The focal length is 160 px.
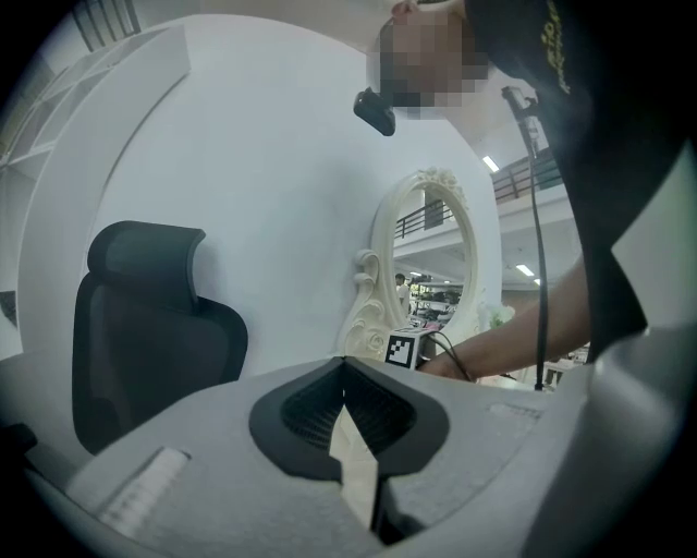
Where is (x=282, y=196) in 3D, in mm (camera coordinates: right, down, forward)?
(-159, -203, 371)

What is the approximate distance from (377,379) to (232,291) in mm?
379

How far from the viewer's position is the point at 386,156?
47.6 centimetres

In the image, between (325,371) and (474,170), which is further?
(474,170)

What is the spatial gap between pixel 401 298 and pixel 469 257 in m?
0.417

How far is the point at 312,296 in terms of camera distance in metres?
0.398

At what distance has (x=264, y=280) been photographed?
0.359 meters

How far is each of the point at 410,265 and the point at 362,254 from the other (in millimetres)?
185

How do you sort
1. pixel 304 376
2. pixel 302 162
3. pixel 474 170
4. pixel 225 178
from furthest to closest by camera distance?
pixel 474 170
pixel 302 162
pixel 225 178
pixel 304 376

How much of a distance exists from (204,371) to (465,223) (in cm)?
92.9

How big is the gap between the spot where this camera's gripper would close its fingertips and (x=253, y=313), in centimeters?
33.0

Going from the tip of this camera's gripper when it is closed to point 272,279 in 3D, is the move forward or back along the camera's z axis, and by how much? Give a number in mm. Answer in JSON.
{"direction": "forward", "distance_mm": 257}

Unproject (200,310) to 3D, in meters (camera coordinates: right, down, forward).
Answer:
(-0.251, 0.056, 0.226)

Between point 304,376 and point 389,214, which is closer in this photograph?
point 304,376

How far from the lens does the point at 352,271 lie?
0.433 m

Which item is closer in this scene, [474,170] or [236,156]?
[236,156]

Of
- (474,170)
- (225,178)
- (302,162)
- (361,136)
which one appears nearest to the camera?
(225,178)

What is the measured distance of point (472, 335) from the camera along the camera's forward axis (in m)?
0.574

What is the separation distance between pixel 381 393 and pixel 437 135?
101.7 cm

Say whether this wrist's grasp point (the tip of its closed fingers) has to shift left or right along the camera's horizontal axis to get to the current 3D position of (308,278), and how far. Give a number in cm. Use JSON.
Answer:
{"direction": "left", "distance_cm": 10.0}

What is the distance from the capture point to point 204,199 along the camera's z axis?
30.1 cm

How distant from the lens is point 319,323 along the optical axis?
1.324 feet

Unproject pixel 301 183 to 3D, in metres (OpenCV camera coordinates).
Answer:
(-0.118, -0.246, 0.386)

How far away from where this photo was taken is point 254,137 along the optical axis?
13.20 inches

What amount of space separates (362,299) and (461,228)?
56.5 cm

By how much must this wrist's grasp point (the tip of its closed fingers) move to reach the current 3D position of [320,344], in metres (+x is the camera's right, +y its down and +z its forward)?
(-0.074, 0.120, 0.293)

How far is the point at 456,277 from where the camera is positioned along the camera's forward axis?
0.607 m
